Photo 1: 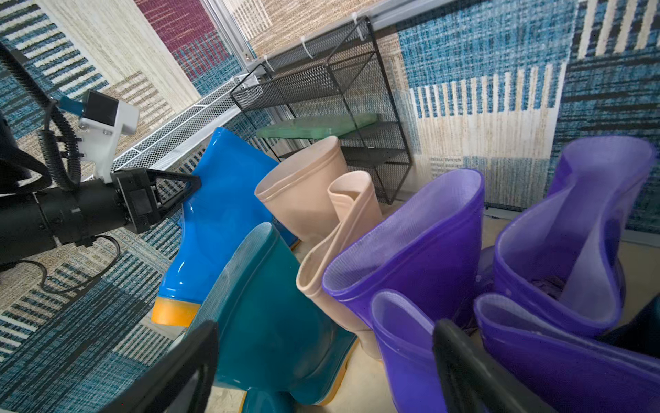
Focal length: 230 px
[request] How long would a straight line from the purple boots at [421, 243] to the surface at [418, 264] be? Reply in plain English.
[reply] 2.2 centimetres
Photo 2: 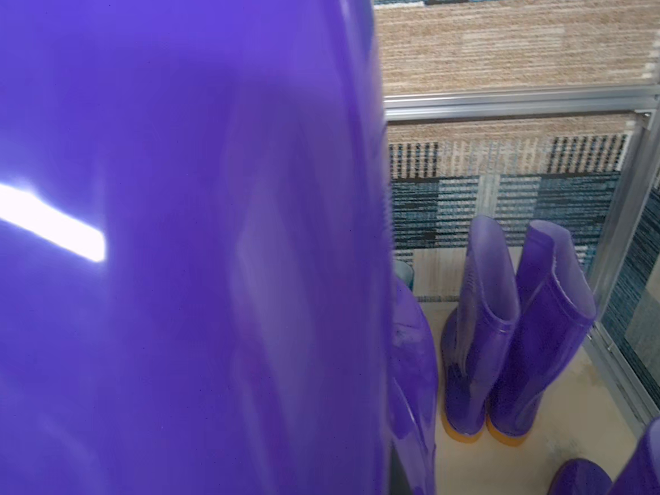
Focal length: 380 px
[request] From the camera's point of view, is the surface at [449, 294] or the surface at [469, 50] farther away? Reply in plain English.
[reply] The more distant is the surface at [449, 294].
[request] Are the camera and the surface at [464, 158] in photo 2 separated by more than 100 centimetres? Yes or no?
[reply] no
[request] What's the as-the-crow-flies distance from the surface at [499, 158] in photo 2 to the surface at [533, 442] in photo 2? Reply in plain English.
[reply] My estimate is 40.9 centimetres.
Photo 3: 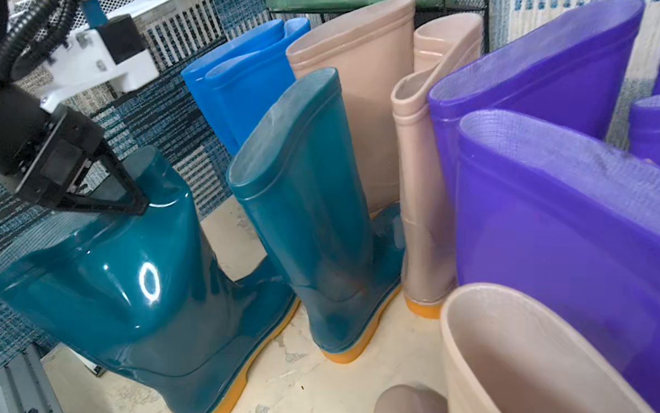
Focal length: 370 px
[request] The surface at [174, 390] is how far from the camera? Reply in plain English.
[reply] The surface at [174, 390] sits about 36.5 centimetres away.
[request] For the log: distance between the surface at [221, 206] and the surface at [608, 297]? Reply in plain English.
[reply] It's about 66.6 centimetres.
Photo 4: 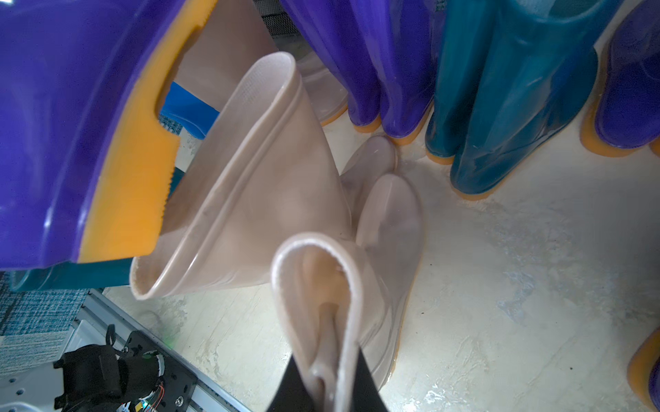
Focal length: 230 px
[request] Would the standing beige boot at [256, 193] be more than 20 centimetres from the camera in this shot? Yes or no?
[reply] no
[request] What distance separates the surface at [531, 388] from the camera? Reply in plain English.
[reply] Approximately 25.9 centimetres.
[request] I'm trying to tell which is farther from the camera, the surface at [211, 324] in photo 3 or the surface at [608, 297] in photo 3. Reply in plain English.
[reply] The surface at [211, 324] in photo 3, it's more distant.
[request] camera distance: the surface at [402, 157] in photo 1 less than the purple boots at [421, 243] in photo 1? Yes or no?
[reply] no
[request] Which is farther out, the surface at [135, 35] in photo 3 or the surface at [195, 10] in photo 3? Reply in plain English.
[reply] My answer is the surface at [195, 10] in photo 3.
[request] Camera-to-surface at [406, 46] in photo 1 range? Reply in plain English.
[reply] I'd say 39.6 centimetres.
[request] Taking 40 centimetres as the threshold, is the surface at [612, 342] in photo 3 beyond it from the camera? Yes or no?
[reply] no
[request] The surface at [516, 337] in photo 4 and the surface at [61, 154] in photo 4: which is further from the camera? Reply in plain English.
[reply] That's the surface at [516, 337] in photo 4.
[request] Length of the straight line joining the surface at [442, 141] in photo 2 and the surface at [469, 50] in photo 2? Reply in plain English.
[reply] Just about 13.5 centimetres.
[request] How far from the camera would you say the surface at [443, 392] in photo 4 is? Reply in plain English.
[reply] About 28.4 centimetres.
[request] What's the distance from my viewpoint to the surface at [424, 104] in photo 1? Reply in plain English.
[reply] 45.3 centimetres.
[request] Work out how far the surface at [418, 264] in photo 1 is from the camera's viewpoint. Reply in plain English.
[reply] About 20.9 centimetres.
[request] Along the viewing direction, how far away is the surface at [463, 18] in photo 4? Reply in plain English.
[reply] It's 16.1 centimetres away.
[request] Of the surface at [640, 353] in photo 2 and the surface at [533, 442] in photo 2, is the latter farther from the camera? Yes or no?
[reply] no
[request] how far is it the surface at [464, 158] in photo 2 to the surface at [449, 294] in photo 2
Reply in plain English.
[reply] Best guess: 27.9 centimetres.
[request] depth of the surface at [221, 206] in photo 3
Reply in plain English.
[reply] The depth is 74.7 centimetres.
